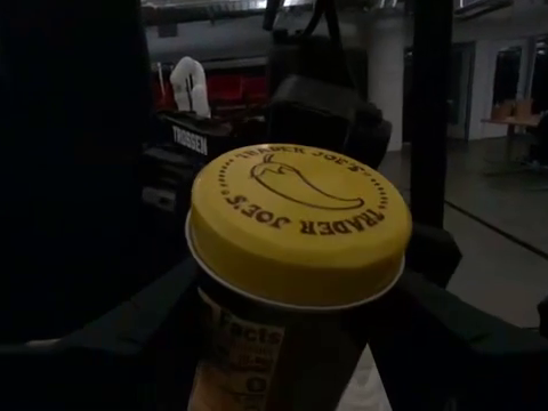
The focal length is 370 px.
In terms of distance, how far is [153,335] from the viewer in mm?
60

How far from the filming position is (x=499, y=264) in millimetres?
2381

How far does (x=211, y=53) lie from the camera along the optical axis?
427.0cm

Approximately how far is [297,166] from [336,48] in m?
0.185

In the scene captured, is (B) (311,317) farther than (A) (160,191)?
No

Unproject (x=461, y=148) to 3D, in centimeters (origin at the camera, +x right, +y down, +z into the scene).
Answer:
(215.4, -65.1, 438.5)

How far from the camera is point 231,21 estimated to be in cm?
426.8

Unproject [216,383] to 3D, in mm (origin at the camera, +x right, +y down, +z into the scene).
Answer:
(-14, 42, 86)

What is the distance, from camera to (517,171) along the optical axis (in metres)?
4.131

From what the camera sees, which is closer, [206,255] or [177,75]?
[206,255]

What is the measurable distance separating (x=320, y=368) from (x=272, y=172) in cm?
4.4

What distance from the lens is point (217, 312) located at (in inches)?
2.97

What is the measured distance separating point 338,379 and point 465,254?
9.103 feet

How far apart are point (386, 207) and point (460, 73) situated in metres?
5.003

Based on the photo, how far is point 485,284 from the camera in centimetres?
218.7

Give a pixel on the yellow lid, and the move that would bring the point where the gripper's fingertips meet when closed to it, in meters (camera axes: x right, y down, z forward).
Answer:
[299,240], offset (0.002, -0.014, -0.043)

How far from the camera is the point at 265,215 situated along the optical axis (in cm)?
7.1
